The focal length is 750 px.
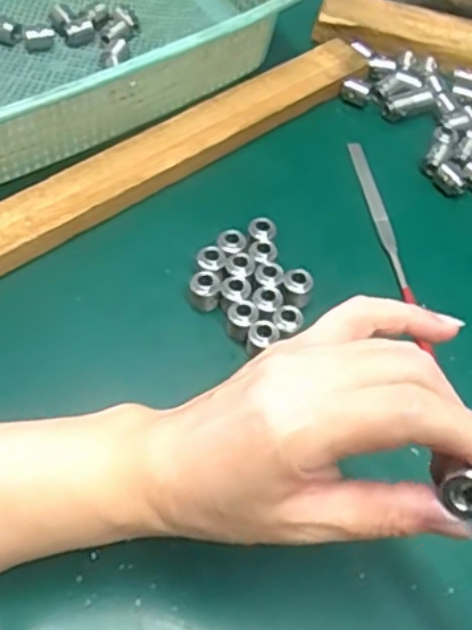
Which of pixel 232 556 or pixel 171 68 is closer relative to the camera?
pixel 232 556

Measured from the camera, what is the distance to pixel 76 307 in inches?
15.60

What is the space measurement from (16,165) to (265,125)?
15.1 cm

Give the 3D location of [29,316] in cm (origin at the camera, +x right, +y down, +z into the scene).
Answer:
(-10.6, 0.0, 39.3)

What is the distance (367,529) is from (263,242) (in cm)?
19.7

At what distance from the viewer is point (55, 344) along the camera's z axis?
1.280 ft

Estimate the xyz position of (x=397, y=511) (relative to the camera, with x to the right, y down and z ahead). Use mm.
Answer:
(51, 62, 240)

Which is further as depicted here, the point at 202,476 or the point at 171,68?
the point at 171,68

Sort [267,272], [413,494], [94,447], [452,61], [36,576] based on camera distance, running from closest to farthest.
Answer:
[413,494], [94,447], [36,576], [267,272], [452,61]

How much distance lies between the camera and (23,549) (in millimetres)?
289

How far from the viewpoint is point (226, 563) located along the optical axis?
32.8cm

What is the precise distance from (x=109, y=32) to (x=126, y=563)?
0.34 metres

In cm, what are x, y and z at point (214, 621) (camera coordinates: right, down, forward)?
(-0.9, 12.4, 31.6)

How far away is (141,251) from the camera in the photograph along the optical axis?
1.348 feet

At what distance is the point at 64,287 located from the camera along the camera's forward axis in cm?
40.0

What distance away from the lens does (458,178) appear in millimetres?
445

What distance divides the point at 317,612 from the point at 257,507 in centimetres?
9.8

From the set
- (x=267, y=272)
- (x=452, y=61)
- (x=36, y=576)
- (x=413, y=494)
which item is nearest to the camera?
(x=413, y=494)

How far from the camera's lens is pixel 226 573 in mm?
326

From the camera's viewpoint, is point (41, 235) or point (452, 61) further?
point (452, 61)

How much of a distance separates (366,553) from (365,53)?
1.094 feet

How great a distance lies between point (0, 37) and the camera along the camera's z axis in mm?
490

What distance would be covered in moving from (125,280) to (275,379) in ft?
0.58
